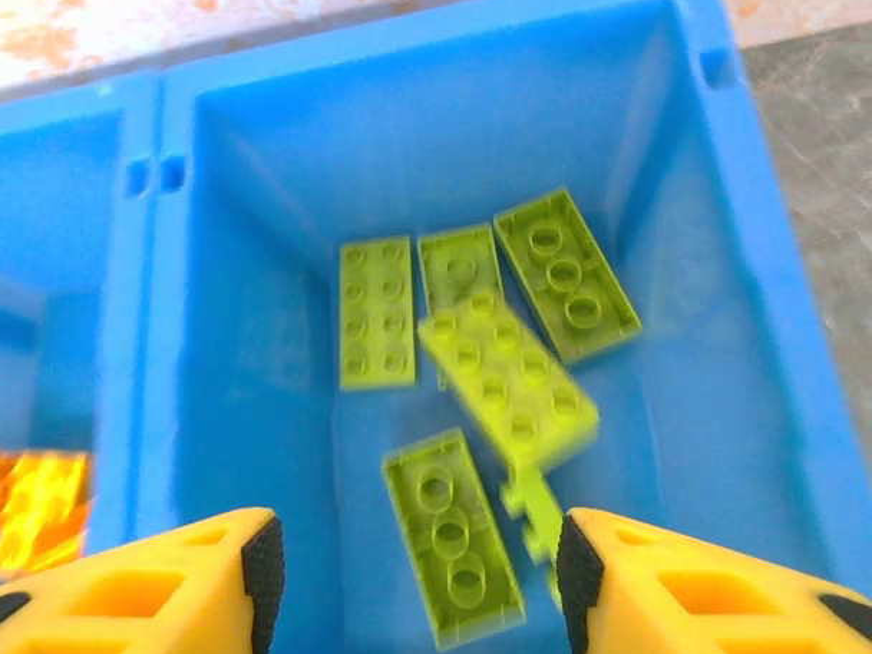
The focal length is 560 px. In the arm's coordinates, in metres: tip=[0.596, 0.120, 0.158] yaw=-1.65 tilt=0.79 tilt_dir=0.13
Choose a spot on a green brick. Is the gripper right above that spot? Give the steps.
Green brick: at (459, 558)
Spot straight below the gripper: (484, 520)
Error right in the picture ≈ -0.009 m
Error up in the picture ≈ -0.013 m
Picture right, in the arm's axes = (cos(yaw), sin(yaw)) = (cos(-1.65), sin(-1.65)) = (-0.079, -0.997)
Picture up, in the arm's axes = (-sin(yaw), cos(yaw)) = (0.997, -0.079)
Move = error right × picture right + error up × picture up = -0.009 × (-0.079, -0.997) + (-0.013) × (0.997, -0.079) = (-0.012, 0.010) m
Goal = tip + move = (0.596, 0.120) + (-0.012, 0.010) = (0.584, 0.130) m
Length of the move = √((-0.012)² + 0.010²) = 0.016 m
Lined up (within 0.02 m)? 0.016 < 0.02, so yes
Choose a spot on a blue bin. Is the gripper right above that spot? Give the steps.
Blue bin: at (55, 205)
Spot straight below the gripper: (484, 520)
Error right in the picture ≈ -0.147 m
Error up in the picture ≈ 0.109 m
Picture right, in the arm's axes = (cos(yaw), sin(yaw)) = (cos(-1.65), sin(-1.65)) = (-0.079, -0.997)
Picture up, in the arm's axes = (-sin(yaw), cos(yaw)) = (0.997, -0.079)
Move = error right × picture right + error up × picture up = -0.147 × (-0.079, -0.997) + 0.109 × (0.997, -0.079) = (0.120, 0.138) m
Goal = tip + move = (0.596, 0.120) + (0.120, 0.138) = (0.716, 0.258) m
Length of the move = √(0.120² + 0.138²) = 0.183 m
Lined up (within 0.02 m)? 0.183 ≥ 0.02, so no
